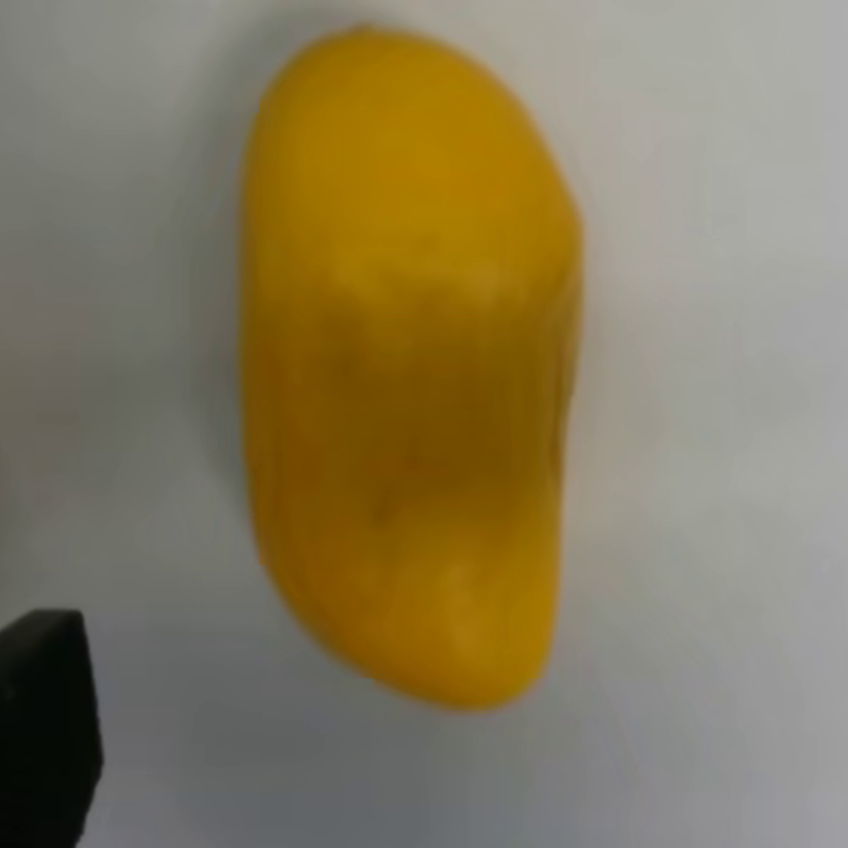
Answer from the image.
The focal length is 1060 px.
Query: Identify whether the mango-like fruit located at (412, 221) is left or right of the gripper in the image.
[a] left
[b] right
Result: a
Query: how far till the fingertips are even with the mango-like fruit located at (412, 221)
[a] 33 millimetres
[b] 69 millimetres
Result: b
